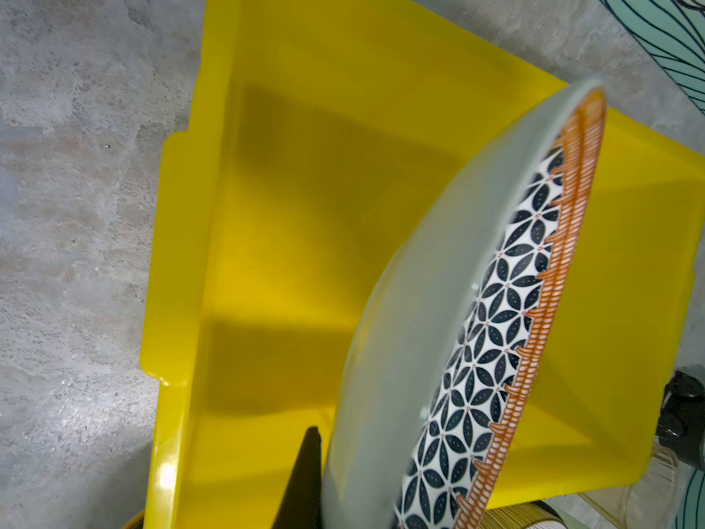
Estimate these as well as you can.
[request] Looking at this photo, what's the depth of pixel <23, 412>? (in centimetres)
[reply] I'd estimate 16.4 centimetres.
[request] Tell me if pixel <42, 106> is farther away than pixel <183, 508>.
[reply] yep
[request] For pixel <601, 294> and pixel <246, 336>, which is farther from the camera?
[reply] Pixel <601, 294> is more distant.
